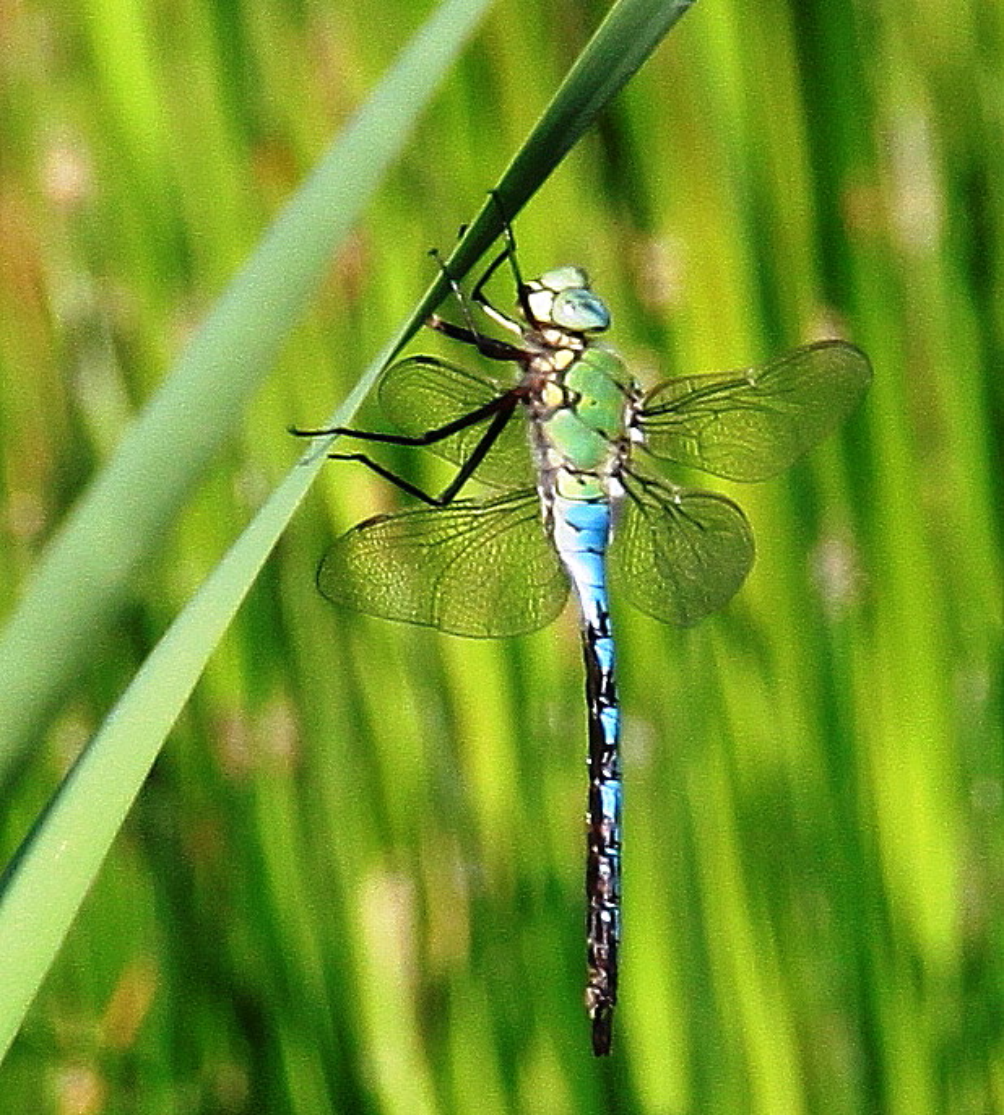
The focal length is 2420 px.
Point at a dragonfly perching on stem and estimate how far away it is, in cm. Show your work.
Position in the image: (579, 504)
Opposite edges: (585, 277), (598, 1050)
Apparent size = sqrt((598 - 585)**2 + (1050 - 277)**2) = 773 px
Real size ~ 7.4 cm
Distance = focal length * real size / apparent size = 2420 * 7.4 / 773 = 23.2 cm
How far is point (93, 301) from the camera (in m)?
0.22
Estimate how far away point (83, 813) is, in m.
0.15
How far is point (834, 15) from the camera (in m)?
0.23
